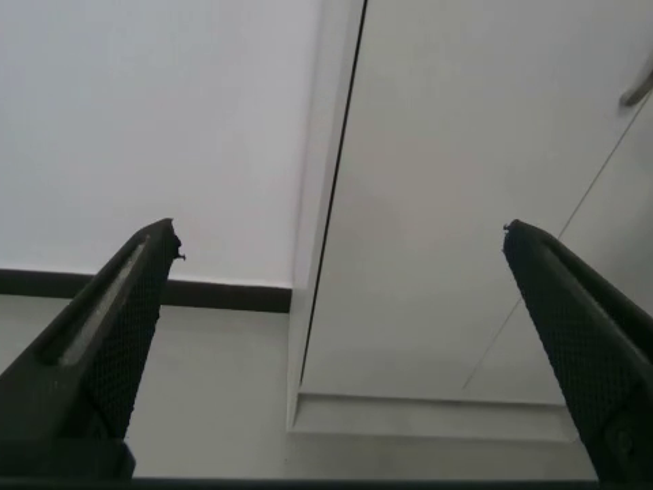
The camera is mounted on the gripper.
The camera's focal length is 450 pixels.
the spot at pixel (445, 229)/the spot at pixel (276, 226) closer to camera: the spot at pixel (445, 229)
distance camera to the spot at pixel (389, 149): 13.8 inches
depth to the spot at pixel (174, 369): 27.8 inches
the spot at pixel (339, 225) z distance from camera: 15.5 inches
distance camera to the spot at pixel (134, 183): 24.9 inches
